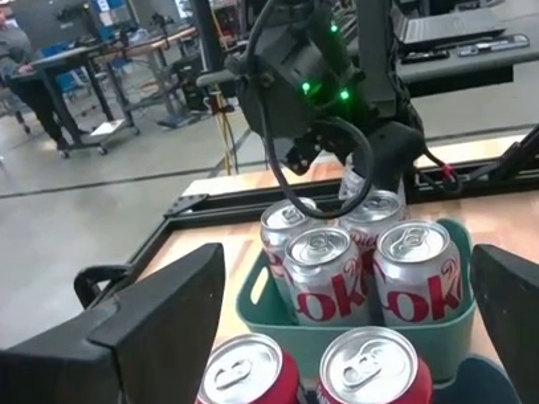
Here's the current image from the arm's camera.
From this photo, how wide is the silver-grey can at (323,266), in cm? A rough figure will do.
Best guess: 6 cm.
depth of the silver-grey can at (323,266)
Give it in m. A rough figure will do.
Roughly 0.33 m.
